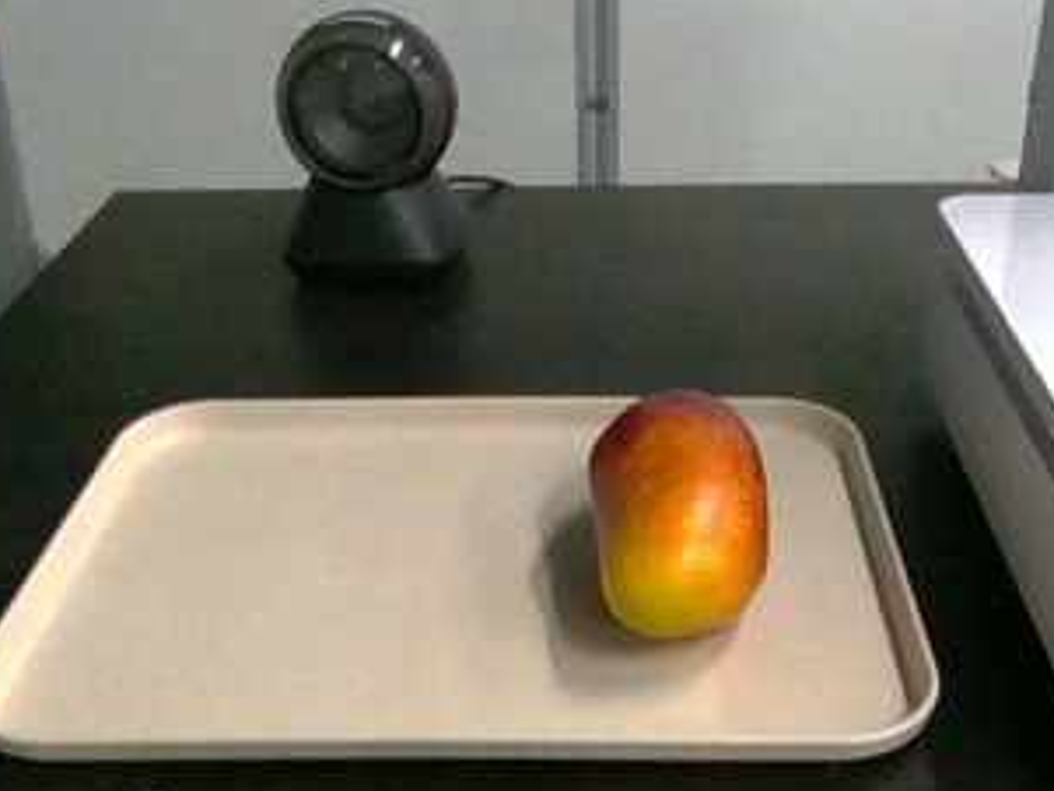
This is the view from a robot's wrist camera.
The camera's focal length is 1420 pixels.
- Check whether the width of the dark red mango at [677, 512] is under 3cm. Reply YES or NO.
- NO
- Say the depth of the dark red mango at [677, 512].
- 44.5cm
- Kindly provide the distance between the round black scanner at [369, 148] and the dark red mango at [677, 512].
- 36.2cm
- Which one's further back, the round black scanner at [369, 148] or the flat beige tray at [330, 582]?
- The round black scanner
